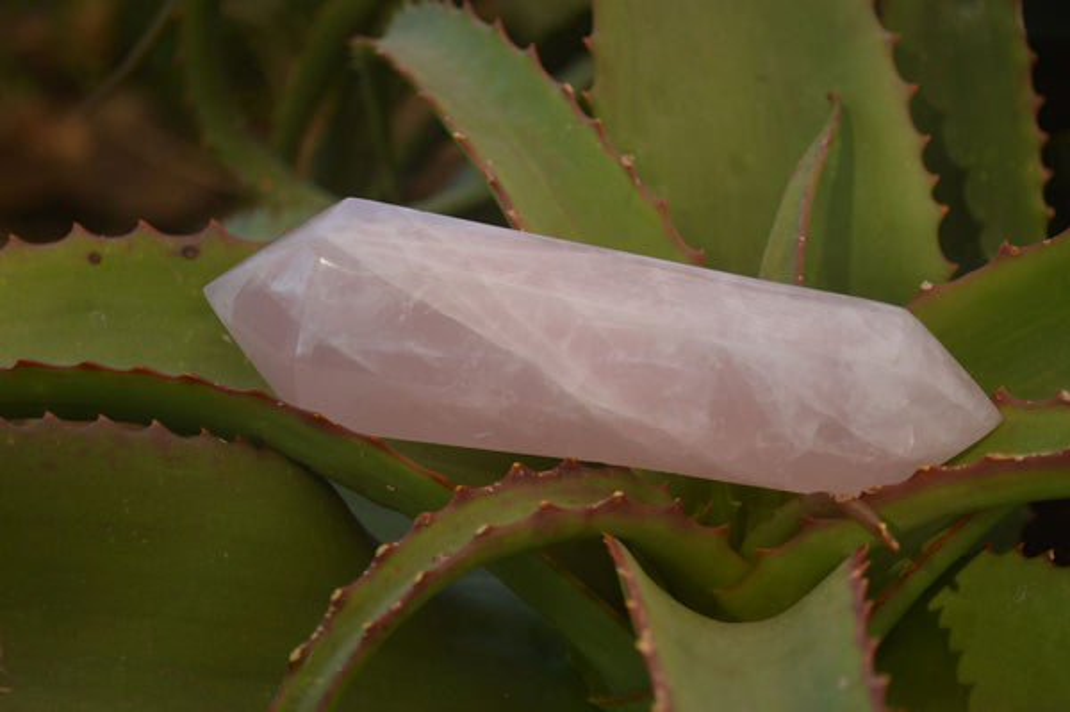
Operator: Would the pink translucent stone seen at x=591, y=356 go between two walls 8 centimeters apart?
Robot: Yes.
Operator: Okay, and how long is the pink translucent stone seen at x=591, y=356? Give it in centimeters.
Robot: Probably 13.3 centimeters.
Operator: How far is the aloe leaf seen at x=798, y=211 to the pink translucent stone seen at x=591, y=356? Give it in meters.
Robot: Close to 0.063 meters.
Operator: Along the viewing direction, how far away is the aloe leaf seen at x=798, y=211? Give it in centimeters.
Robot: 37.2 centimeters, roughly.
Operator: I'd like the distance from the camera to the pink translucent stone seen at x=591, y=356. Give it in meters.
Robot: 0.331 meters from the camera.
